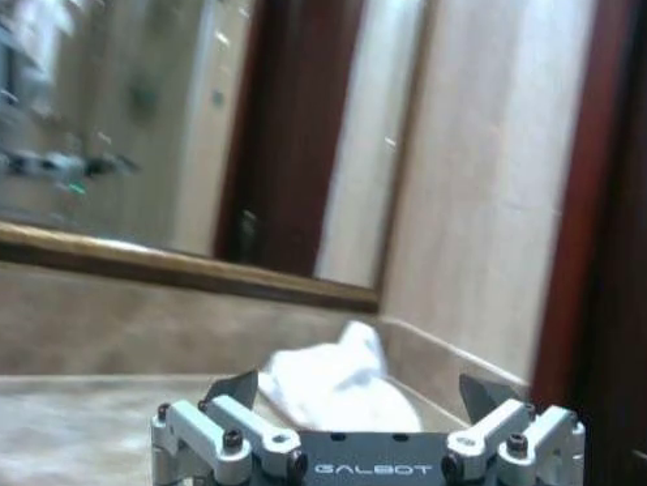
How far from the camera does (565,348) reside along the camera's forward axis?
2.412ft

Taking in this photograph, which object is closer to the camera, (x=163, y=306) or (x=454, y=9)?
(x=163, y=306)

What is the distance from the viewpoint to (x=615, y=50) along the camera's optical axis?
0.737m

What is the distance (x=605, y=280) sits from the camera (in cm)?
76.8

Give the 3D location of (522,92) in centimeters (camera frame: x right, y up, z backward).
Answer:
(41.8, 23.7, -87.2)

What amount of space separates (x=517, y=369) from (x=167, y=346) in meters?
0.637

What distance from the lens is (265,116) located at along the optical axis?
54.52 inches

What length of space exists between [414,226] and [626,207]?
43.1 cm

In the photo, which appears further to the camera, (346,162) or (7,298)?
(346,162)

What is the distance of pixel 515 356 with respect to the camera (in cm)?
80.8

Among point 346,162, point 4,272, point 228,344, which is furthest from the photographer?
point 346,162

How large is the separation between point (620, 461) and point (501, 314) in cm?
27.5

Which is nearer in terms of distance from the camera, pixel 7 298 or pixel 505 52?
pixel 7 298

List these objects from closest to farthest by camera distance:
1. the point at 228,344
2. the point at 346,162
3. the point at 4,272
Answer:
the point at 4,272 → the point at 228,344 → the point at 346,162

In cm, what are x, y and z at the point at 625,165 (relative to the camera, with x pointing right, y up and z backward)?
(56.6, 10.9, -76.8)

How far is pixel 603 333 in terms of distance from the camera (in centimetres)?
76.5

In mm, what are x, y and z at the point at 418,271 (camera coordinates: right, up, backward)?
(226, -49, -999)

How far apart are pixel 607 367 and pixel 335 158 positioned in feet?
2.379

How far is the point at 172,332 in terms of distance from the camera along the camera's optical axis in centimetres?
68.2

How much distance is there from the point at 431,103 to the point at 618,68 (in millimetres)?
395

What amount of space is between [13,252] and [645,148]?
1014 millimetres

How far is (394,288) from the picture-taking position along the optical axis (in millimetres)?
1029

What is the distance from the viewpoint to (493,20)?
3.068 ft
